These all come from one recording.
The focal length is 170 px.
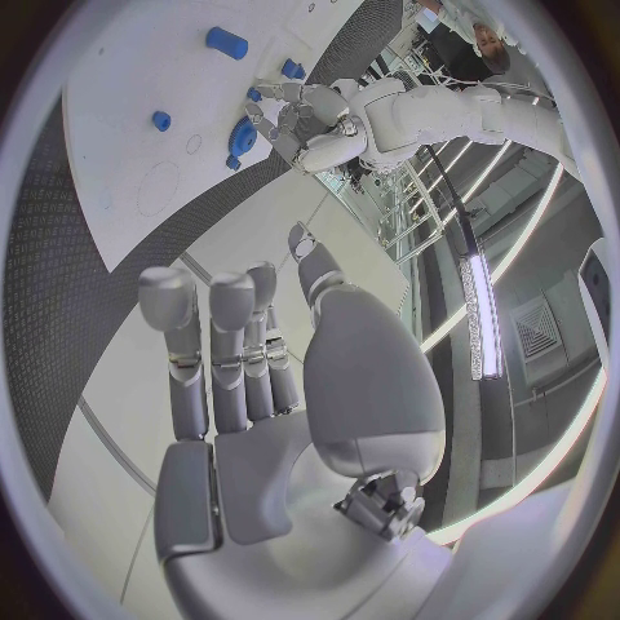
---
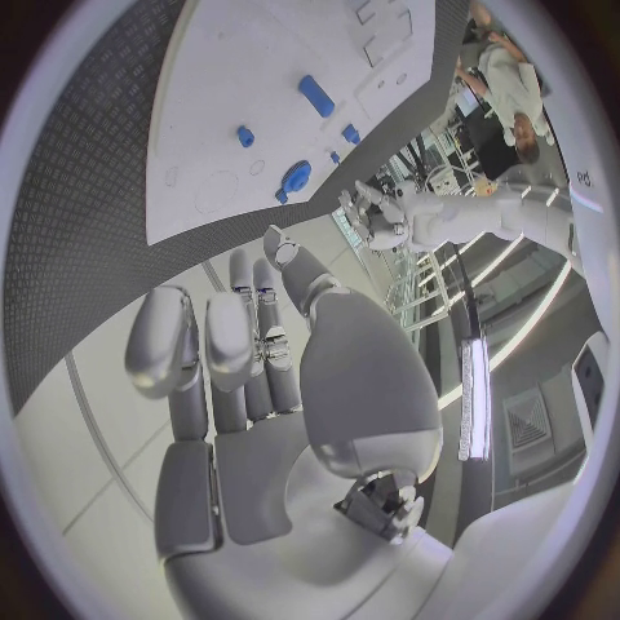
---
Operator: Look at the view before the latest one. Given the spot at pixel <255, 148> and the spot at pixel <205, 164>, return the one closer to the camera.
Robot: The spot at pixel <205, 164>.
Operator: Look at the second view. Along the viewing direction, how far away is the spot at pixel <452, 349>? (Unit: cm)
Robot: About 177.9 cm.
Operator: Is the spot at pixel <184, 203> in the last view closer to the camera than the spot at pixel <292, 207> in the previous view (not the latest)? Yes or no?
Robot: Yes.
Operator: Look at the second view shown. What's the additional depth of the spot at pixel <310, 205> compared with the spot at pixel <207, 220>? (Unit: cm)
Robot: About 27.8 cm.
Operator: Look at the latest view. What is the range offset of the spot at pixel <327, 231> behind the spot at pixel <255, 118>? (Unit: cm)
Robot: About 110.2 cm.
